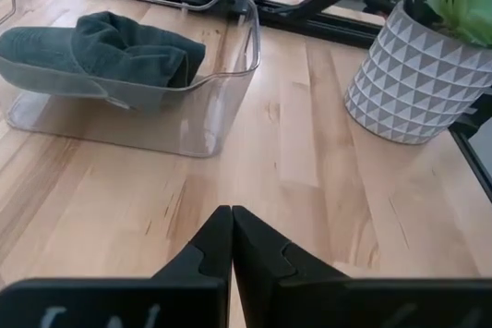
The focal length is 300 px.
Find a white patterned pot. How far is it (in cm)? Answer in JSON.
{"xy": [426, 74], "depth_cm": 30.5}
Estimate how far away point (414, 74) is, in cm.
31.1
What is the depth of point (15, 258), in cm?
21.2
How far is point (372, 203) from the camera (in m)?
0.298
